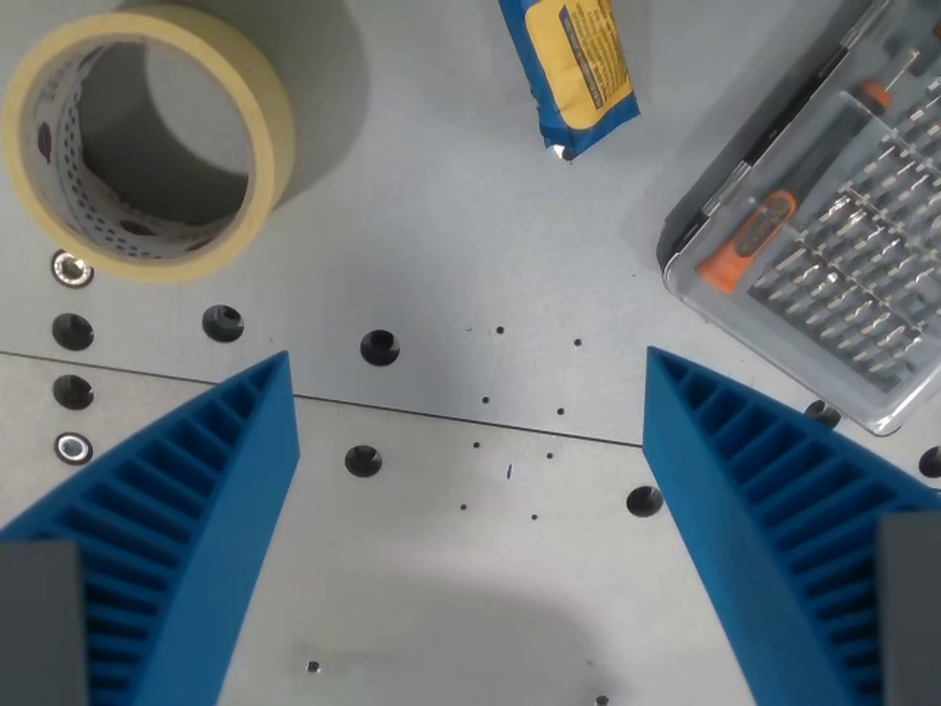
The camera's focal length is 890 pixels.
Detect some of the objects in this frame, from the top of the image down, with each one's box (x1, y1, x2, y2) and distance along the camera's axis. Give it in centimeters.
- screwdriver bit set case: [663, 0, 941, 435]; 36.6 cm
- blue yellow snack wrapper: [500, 0, 640, 159]; 32.4 cm
- masking tape roll: [3, 6, 296, 282]; 32.7 cm
- orange black screwdriver: [695, 49, 919, 294]; 37.0 cm

